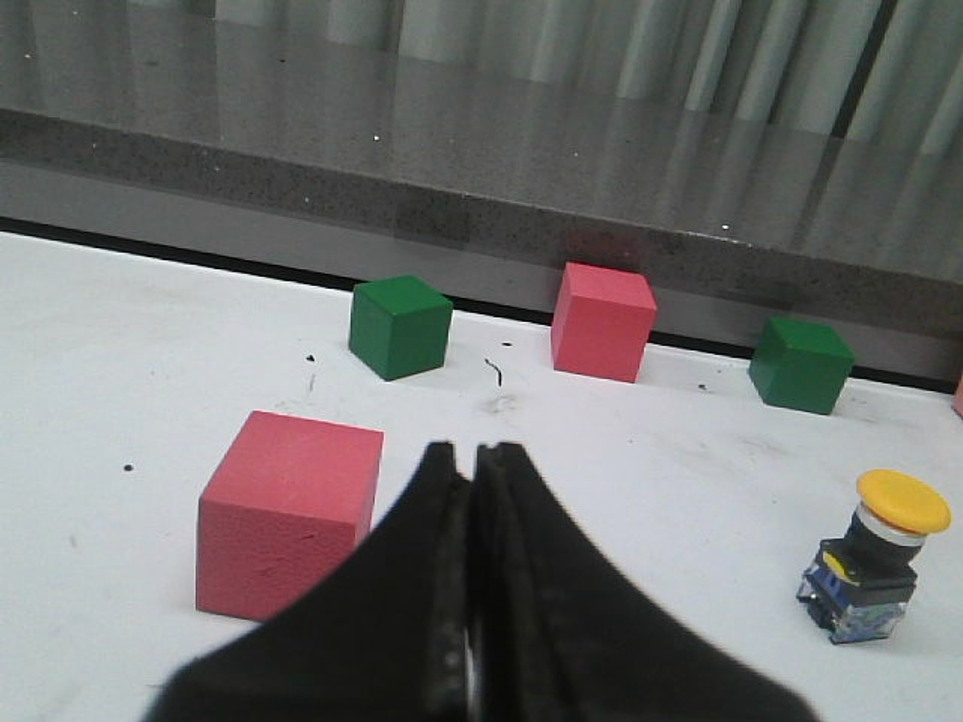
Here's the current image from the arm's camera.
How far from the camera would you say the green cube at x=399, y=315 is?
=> 455 millimeters
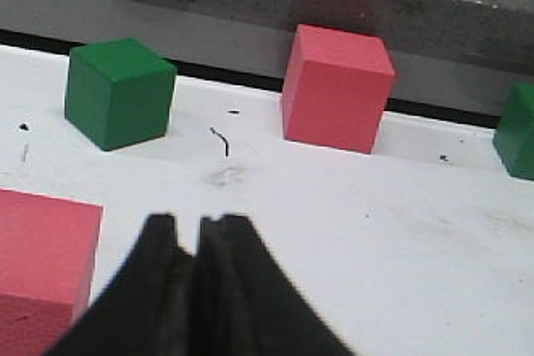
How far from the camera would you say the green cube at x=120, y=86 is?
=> 456 millimeters
